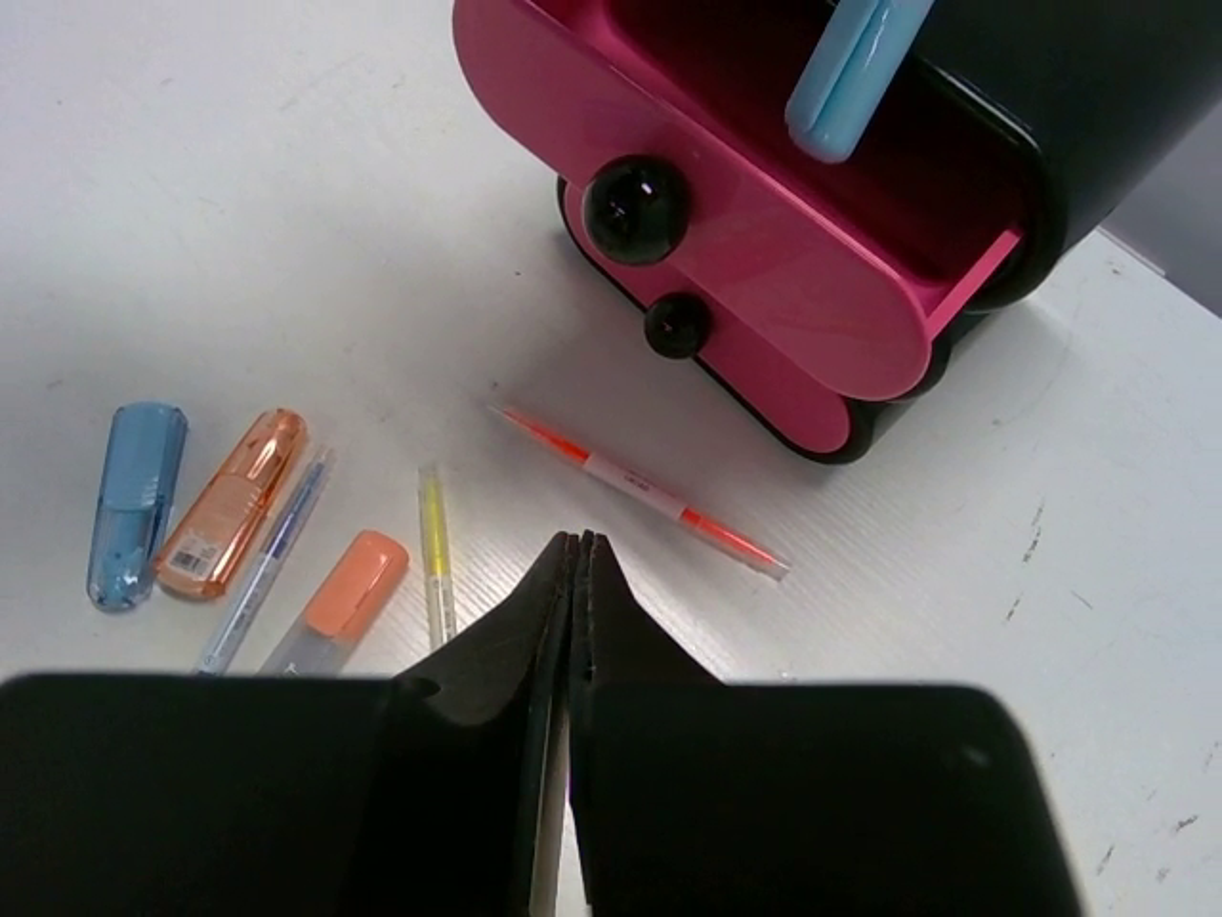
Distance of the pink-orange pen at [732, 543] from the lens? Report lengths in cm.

Its depth is about 33.4 centimeters.

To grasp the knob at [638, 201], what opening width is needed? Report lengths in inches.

It measures about 1.2 inches.

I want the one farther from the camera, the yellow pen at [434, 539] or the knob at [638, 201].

The yellow pen is deeper.

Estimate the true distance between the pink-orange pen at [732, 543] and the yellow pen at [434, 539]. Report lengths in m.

Estimated: 0.130 meters.

